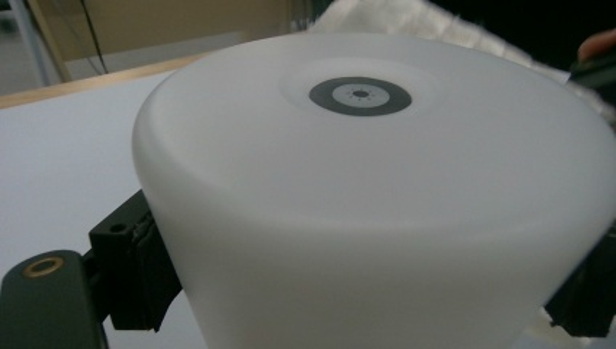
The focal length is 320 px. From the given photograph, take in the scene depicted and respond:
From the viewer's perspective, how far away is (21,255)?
6.74 inches

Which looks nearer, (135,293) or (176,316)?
(135,293)

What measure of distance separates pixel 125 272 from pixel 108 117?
27.0 cm

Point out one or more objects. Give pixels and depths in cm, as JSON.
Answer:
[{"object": "white cup", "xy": [378, 217], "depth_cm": 4.9}]

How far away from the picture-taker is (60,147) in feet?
0.814

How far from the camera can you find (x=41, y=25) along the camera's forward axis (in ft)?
3.869

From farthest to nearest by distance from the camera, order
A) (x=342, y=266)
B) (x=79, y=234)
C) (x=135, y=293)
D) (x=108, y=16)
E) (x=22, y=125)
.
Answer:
(x=108, y=16) → (x=22, y=125) → (x=79, y=234) → (x=135, y=293) → (x=342, y=266)

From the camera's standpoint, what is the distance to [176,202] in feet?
0.175

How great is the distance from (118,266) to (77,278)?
10 millimetres

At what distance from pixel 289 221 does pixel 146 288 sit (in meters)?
0.047

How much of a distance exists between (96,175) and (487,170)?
9.80 inches

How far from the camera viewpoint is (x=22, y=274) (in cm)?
6.1

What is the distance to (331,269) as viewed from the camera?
4.8cm

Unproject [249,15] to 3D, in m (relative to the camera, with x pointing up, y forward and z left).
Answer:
(0.838, 1.656, 0.303)

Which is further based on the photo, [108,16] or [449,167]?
[108,16]

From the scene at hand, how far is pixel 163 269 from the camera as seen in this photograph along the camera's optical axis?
78 mm

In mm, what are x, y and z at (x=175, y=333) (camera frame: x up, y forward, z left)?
(-73, 142, 60)

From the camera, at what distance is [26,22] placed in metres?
1.222
